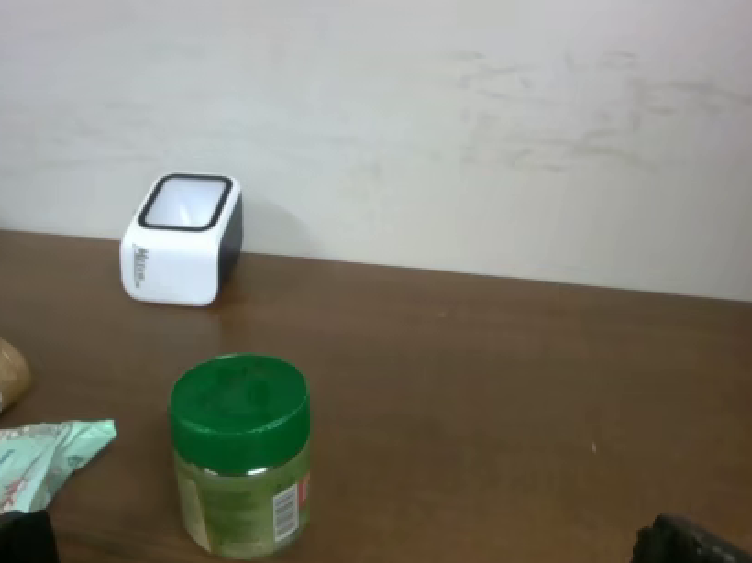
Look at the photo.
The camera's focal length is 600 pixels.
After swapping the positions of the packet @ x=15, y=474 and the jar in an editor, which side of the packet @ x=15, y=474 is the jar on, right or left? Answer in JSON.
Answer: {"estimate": "left"}
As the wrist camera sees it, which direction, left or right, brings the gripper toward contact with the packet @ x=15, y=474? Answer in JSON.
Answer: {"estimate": "left"}
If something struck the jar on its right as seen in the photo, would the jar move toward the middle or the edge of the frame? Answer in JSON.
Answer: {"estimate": "the edge"}
